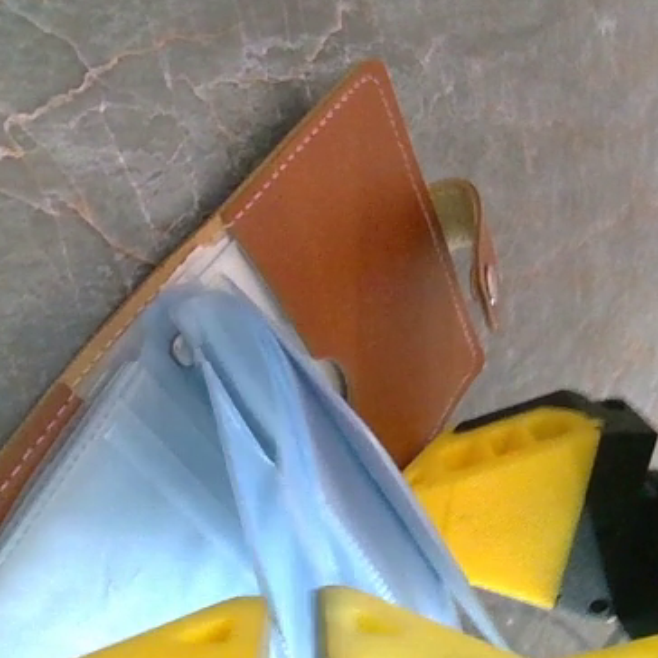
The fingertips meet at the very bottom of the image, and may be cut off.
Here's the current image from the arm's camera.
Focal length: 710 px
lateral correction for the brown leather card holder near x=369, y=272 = right
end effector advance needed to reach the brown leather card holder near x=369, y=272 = 0.097 m
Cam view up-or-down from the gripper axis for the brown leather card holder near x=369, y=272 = up
